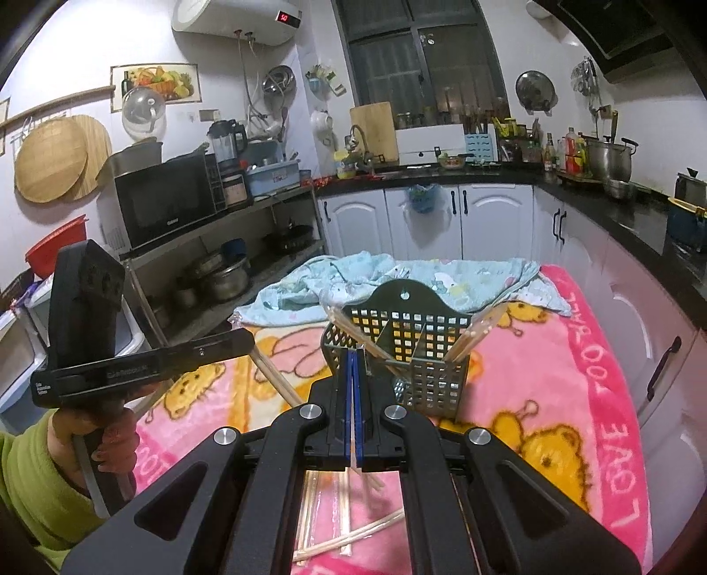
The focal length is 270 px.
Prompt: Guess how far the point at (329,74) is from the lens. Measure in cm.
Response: I'd say 160.2 centimeters.

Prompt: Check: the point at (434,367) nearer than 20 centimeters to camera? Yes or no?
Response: no

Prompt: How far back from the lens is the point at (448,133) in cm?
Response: Approximately 157.0 centimeters.

